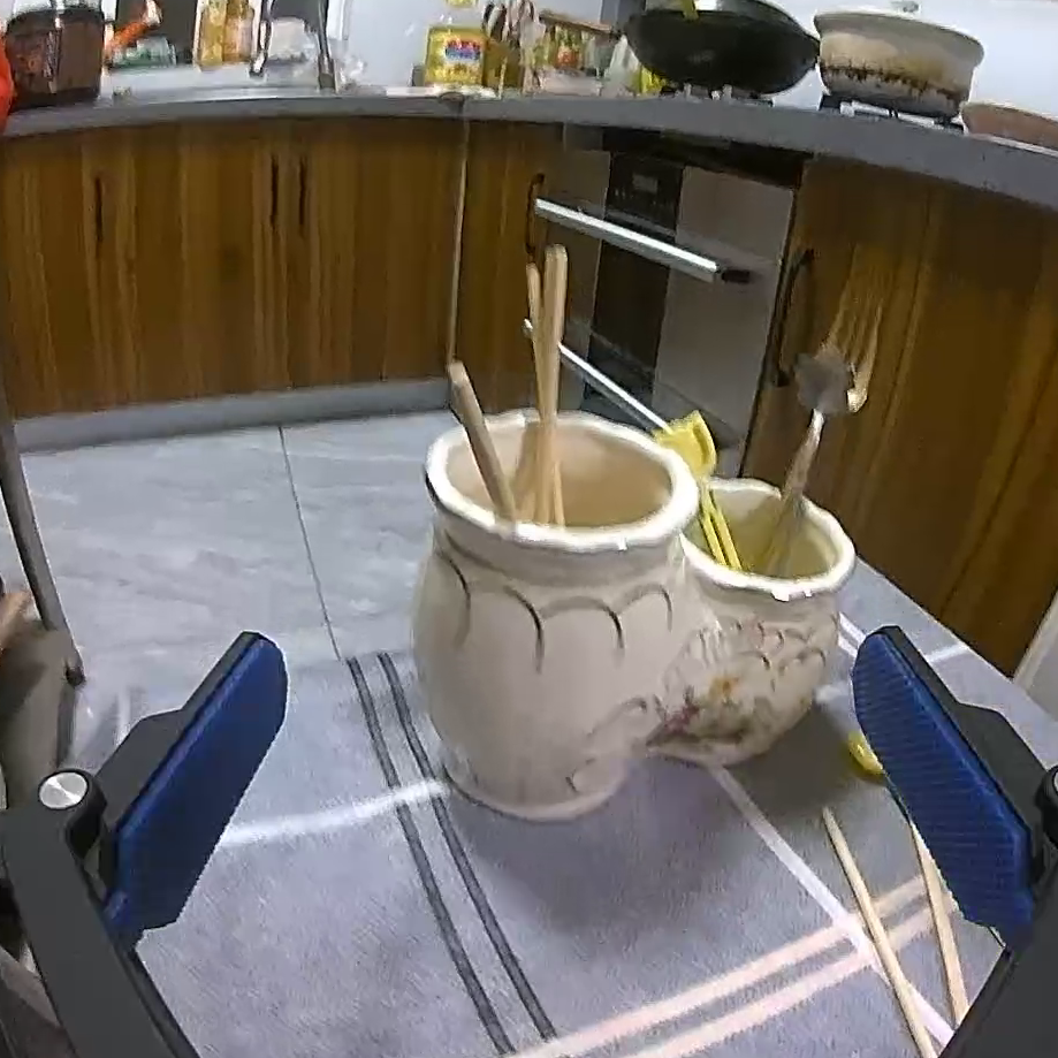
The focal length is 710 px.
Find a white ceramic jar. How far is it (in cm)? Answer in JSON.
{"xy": [549, 638], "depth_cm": 19.5}
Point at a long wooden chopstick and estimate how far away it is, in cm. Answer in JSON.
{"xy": [869, 914], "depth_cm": 20.4}
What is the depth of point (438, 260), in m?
1.61
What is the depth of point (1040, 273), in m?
0.44
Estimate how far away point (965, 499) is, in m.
0.53
